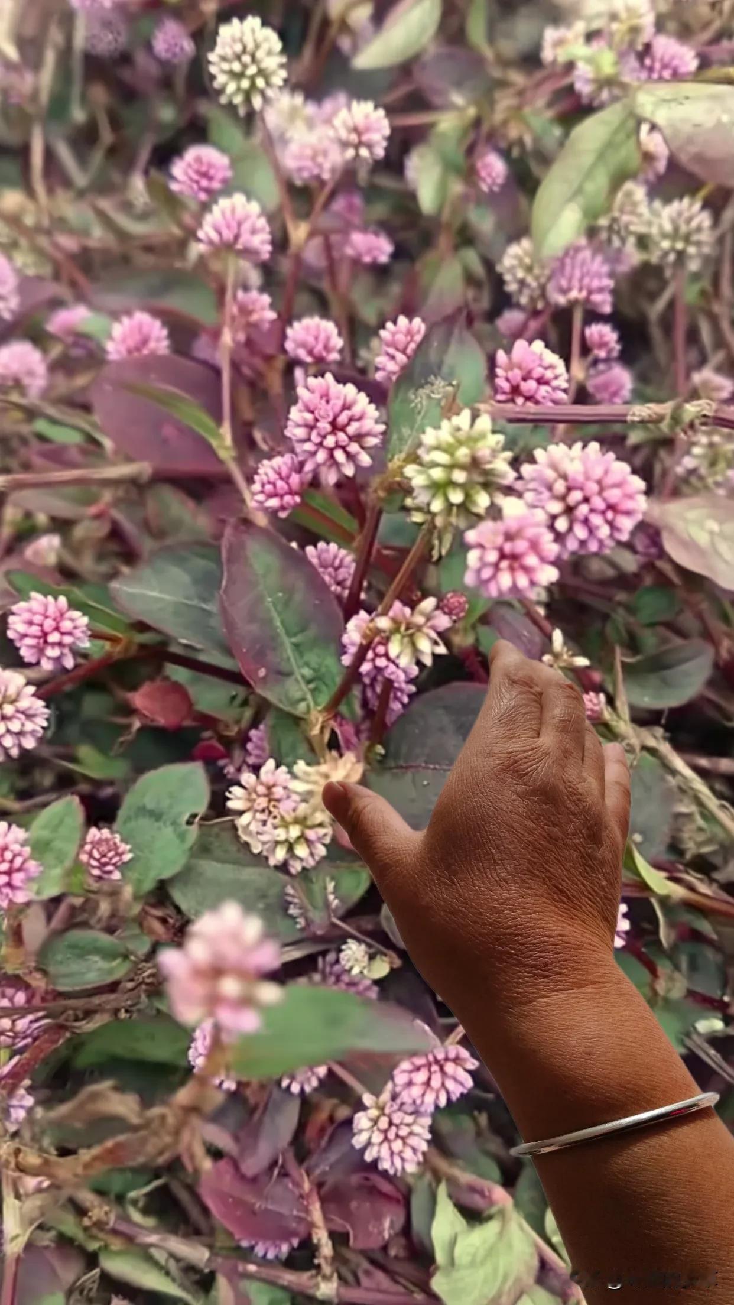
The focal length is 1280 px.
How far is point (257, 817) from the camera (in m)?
0.33
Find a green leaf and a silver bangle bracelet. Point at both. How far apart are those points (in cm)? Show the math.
Green leaf: at (324, 1031), depth ~ 19.6 cm
Silver bangle bracelet: at (619, 1126), depth ~ 29.2 cm
Difference across the image ~ 8.1 cm
Depth difference = 29.2 - 19.6 = 9.6 cm
Total distance = sqrt(difference across the image**2 + depth difference**2) = sqrt(8.1**2 + 9.6**2) = 12.6 cm
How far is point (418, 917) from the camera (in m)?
0.31
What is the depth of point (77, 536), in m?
0.40
